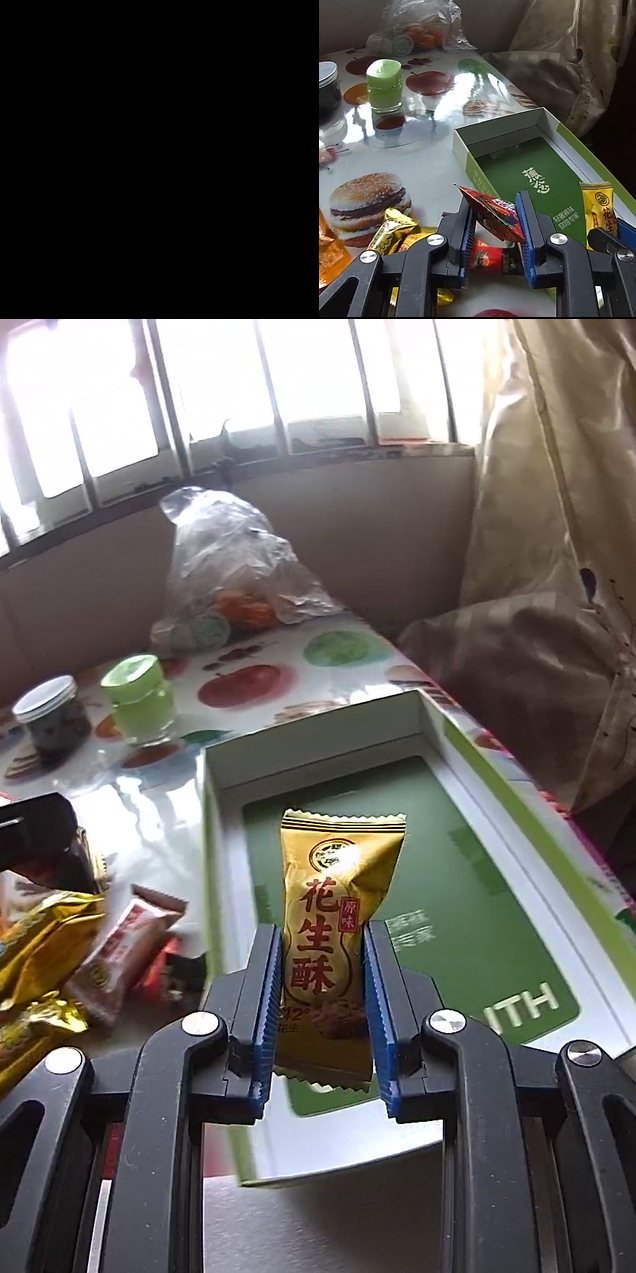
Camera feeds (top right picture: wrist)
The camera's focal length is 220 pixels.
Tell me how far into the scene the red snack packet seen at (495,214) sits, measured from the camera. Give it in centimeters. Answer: 10.2 centimeters
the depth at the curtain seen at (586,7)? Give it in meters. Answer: 0.457 meters
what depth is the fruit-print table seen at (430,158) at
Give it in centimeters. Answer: 26.5 centimeters
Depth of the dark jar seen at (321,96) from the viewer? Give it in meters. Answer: 0.257 meters
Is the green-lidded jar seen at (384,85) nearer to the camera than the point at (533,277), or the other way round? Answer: the point at (533,277)
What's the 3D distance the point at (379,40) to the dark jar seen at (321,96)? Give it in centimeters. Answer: 20.7 centimeters
